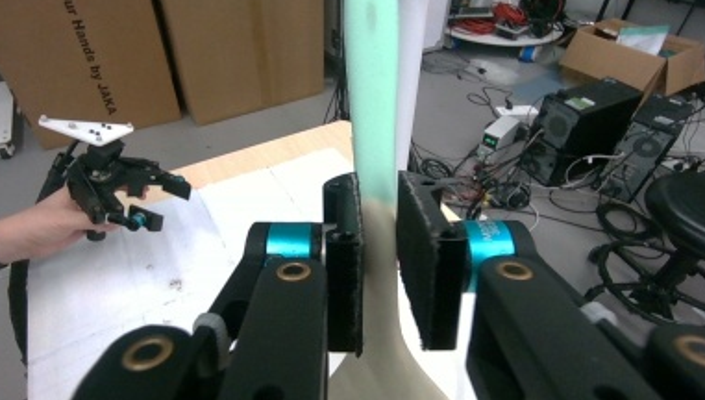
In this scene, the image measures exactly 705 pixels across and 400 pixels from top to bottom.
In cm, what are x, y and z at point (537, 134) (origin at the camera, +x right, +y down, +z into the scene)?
(76.0, -27.1, 167.8)

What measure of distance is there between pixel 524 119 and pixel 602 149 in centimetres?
43.0

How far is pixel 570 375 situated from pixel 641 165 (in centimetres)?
185.3

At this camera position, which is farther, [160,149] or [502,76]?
[502,76]

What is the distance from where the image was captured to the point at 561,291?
2.45 inches

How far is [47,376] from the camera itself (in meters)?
0.42

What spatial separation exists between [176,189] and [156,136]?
5.159ft

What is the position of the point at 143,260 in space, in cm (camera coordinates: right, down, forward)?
(-29.0, 8.3, 54.6)

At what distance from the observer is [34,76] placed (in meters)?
1.53

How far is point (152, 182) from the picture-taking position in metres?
0.51

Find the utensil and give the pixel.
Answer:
[371,82]

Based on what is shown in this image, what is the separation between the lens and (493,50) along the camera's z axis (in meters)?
2.79

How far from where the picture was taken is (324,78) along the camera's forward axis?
2.27 m

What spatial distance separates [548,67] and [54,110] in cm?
275.4

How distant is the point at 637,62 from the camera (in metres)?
2.16

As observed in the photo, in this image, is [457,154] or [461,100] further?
[461,100]

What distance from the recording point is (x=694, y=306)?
1.22 m

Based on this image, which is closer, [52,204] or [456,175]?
[52,204]
